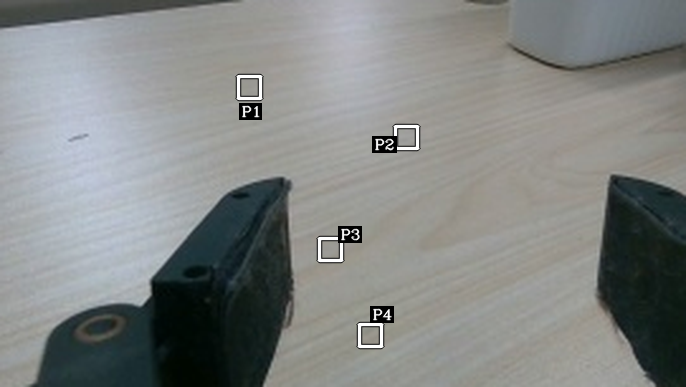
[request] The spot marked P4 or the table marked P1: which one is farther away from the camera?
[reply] The table marked P1
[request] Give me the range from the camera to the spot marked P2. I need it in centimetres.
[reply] 27.2cm
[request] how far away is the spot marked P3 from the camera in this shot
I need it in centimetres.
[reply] 20.2cm
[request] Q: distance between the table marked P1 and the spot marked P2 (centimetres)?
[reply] 10.5cm
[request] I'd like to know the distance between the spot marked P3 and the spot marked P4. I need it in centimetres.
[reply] 4.3cm
